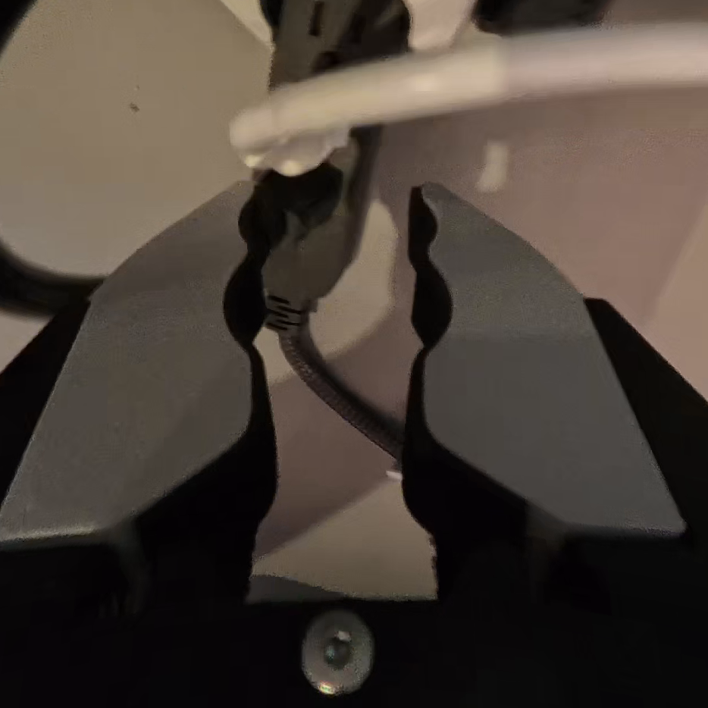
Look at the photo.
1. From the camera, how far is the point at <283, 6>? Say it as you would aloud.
One hundred seventy-two millimetres.
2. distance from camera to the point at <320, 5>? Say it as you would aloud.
One hundred seventy millimetres.
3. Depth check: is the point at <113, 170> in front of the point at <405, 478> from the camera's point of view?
No.
